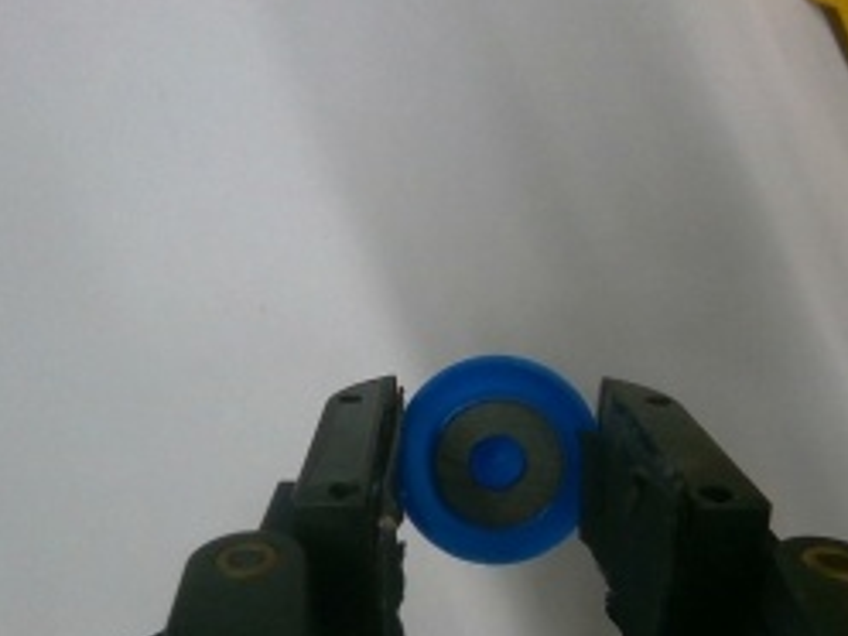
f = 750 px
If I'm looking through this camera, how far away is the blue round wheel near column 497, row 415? It's about 3.4 in away.
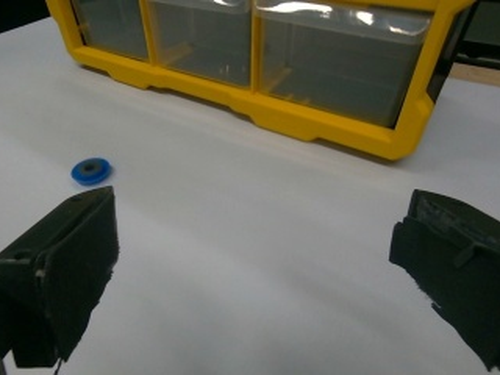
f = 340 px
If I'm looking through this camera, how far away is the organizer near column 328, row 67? It's about 9.9 in away.
